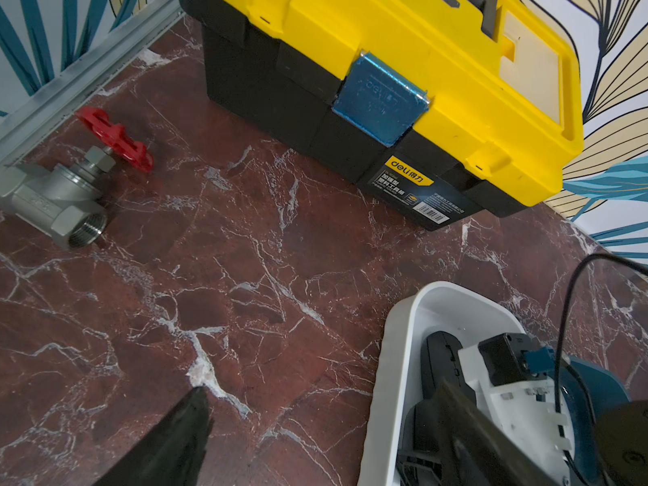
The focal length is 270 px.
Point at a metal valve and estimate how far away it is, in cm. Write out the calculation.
Position in the image: (51, 199)
Edges: (32, 225), (112, 124)
Size in the image = √((112 − 32)² + (225 − 124)²) = 129 px
Actual size ≈ 9.4 cm
Depth = focal length × actual size ÷ size in the image = 270 × 9.4 ÷ 129 = 19.7 cm
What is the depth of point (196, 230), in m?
0.27
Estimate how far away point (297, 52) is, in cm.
21.0
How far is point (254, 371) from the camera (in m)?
0.26
